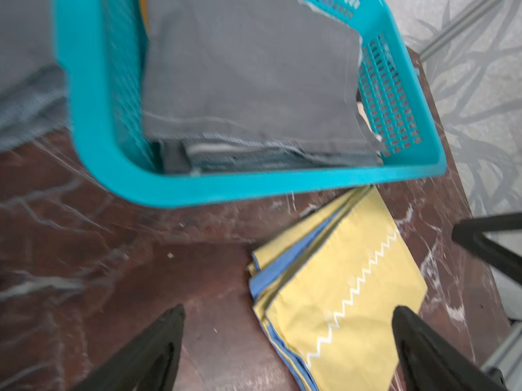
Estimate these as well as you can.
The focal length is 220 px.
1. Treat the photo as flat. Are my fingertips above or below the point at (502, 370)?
above
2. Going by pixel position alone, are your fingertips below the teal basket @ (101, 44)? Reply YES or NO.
YES
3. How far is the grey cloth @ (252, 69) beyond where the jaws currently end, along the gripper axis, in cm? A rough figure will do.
21 cm
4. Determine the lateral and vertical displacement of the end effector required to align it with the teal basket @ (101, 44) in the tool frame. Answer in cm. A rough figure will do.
left by 9 cm, up by 10 cm
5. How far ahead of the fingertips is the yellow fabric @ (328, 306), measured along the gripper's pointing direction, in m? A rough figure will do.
0.10 m
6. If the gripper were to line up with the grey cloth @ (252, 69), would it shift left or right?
left
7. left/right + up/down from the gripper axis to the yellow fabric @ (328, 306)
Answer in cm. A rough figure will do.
right by 5 cm, down by 12 cm
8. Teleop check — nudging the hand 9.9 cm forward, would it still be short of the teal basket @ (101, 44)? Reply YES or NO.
NO
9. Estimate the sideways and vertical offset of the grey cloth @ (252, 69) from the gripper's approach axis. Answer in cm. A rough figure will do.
left by 4 cm, up by 9 cm
